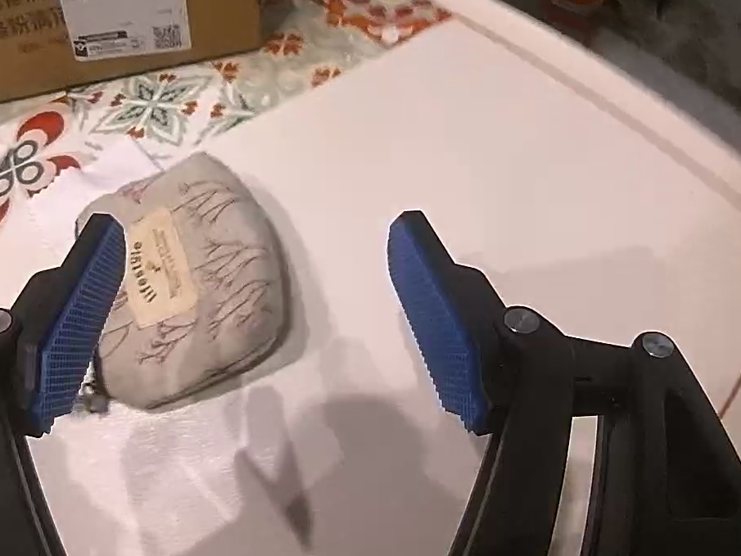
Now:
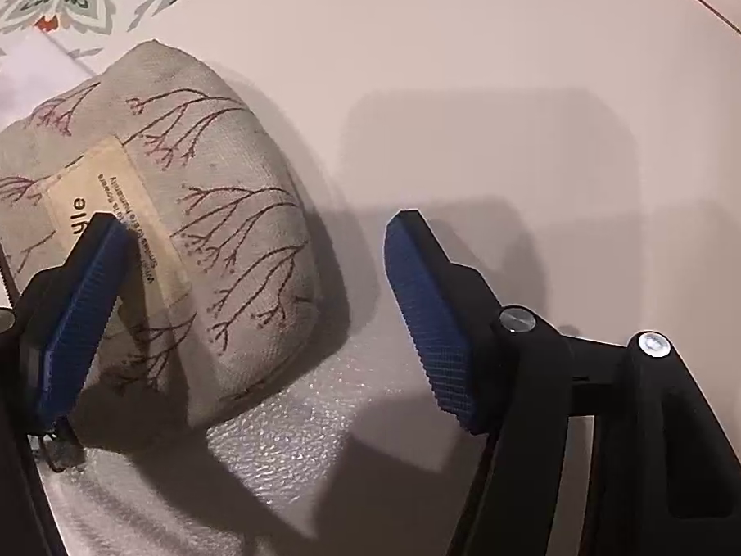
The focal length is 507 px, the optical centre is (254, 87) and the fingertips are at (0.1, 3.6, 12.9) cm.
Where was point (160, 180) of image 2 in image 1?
[191, 235]
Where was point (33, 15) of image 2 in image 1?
[127, 125]
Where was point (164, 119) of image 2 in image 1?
[199, 197]
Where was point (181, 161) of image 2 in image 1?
[207, 225]
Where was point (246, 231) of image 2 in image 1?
[240, 269]
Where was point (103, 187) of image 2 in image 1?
[154, 237]
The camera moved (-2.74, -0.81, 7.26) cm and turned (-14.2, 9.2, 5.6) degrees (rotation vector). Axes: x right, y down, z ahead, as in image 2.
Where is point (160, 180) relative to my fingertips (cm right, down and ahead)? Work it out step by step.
In image 1: (191, 235)
Lens distortion: too large to triangulate
Depth: about 11.7 cm
Right of the camera = (x - centre x) * depth / focal length = (160 - 254) * 11.7 / 507 = -2.2 cm
Down from the camera = (y - centre y) * depth / focal length = (180 - 87) * 11.7 / 507 = 2.1 cm
From the fingertips = (right, down, depth) - fingertips = (-2.2, 2.1, 11.7) - (0.1, 3.6, 12.9) = (-2.3, -1.5, -1.2) cm
Between the fingers? maybe
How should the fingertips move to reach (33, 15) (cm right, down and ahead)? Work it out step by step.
In image 1: (127, 125)
Lens distortion: too large to triangulate
Depth: about 19.0 cm
Right of the camera: about -8.9 cm
Down from the camera: about -3.0 cm
From the fingertips = (right, down, depth) - fingertips = (-8.9, -3.0, 19.0) - (0.1, 3.6, 12.9) = (-9.0, -6.6, 6.1) cm
Between the fingers? no
